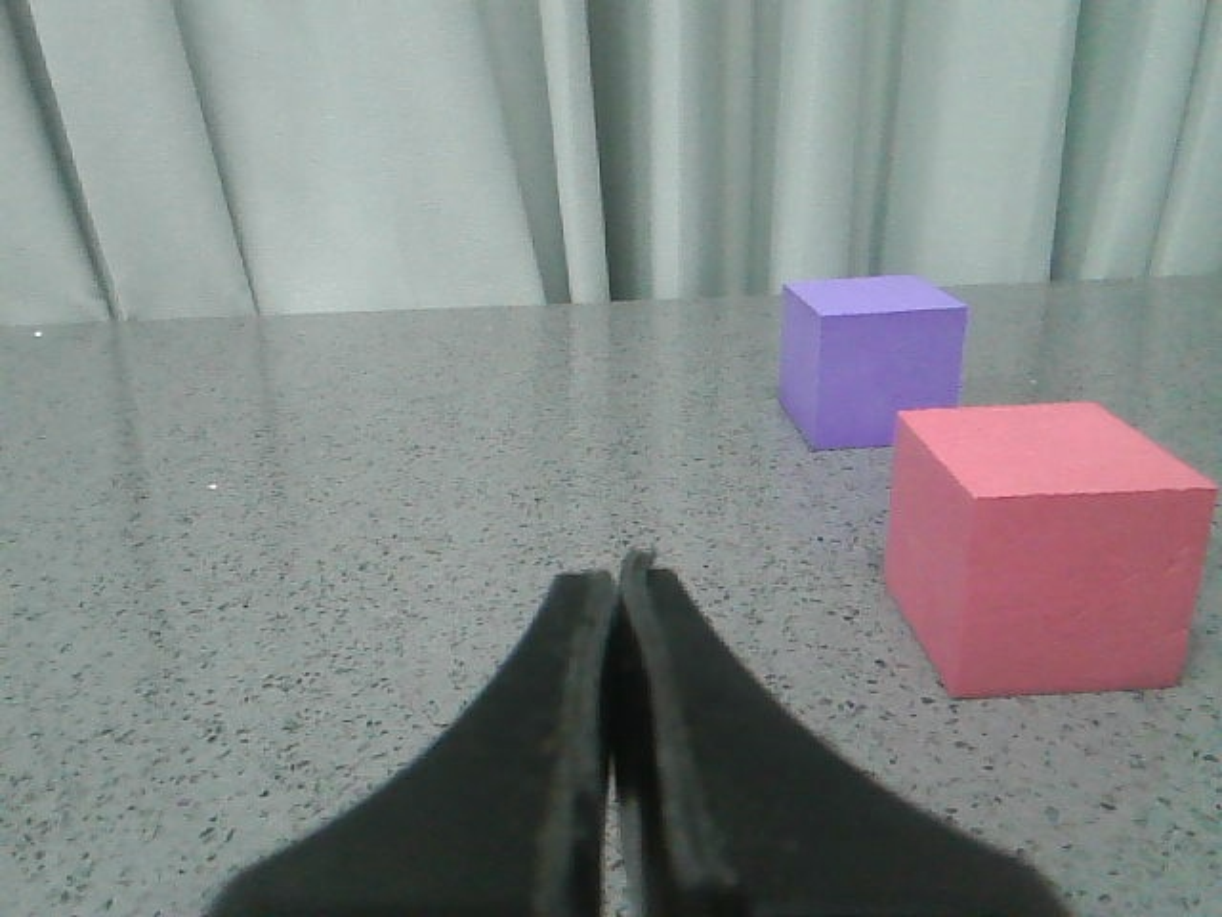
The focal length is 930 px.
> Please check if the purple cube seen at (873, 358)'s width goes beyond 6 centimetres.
yes
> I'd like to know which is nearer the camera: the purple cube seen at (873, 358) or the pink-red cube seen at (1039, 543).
pink-red cube
